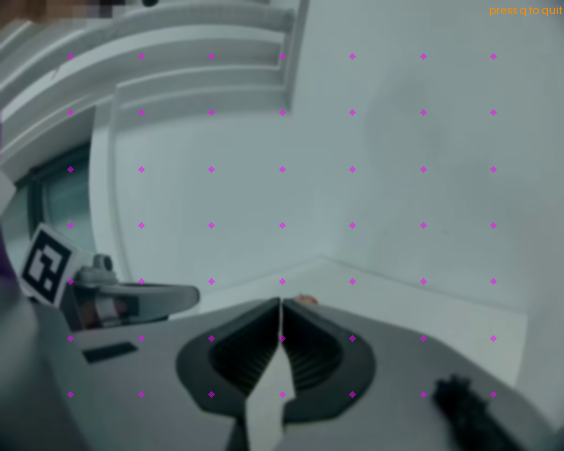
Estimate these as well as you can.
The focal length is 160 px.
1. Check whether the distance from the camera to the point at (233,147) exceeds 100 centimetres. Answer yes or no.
no
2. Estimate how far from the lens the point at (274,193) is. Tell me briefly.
77.9 centimetres from the camera.
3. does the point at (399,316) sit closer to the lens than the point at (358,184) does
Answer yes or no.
yes
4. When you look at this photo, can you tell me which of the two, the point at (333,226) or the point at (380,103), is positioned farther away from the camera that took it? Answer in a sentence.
The farther one is the point at (333,226).
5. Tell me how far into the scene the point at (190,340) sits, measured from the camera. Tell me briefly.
Roughly 5.4 centimetres.
